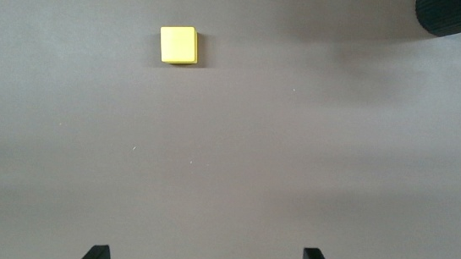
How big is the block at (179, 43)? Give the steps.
Physical span ≈ 5.3 cm
Edges: (179, 26), (179, 63)
Span in the image = 63 - 26 = 37 px
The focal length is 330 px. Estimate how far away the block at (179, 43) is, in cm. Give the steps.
Distance from the camera = focal length × physical span / span in the image = 330 × 5.3 / 37 = 47.3 cm
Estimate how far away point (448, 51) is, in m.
0.525
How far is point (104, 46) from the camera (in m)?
0.527
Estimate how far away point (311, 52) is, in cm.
52.7
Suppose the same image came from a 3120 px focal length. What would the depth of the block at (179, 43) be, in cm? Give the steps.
Distance from the camera = focal length × physical span / span in the image = 3120 × 5.3 / 37 = 446.9 cm
